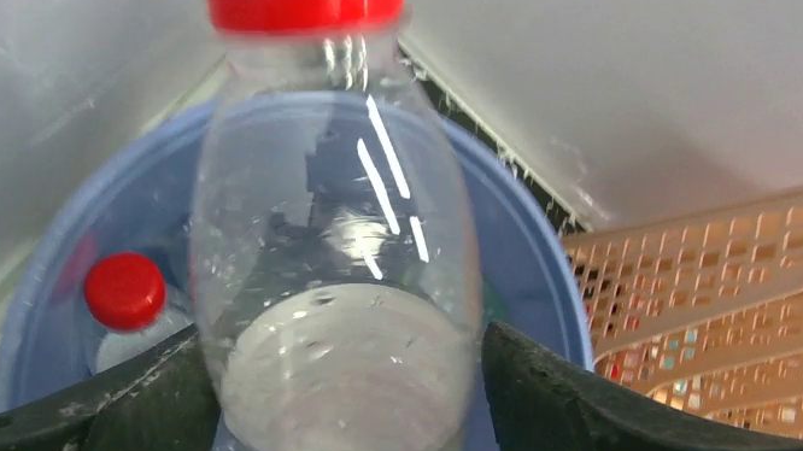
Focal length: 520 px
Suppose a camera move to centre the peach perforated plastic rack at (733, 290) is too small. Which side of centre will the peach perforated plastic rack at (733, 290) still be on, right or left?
right

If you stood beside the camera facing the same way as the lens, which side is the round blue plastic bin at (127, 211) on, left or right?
left

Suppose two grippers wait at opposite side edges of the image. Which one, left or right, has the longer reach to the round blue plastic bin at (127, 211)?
right

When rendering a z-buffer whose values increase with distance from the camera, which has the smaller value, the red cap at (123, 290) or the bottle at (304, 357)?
the bottle

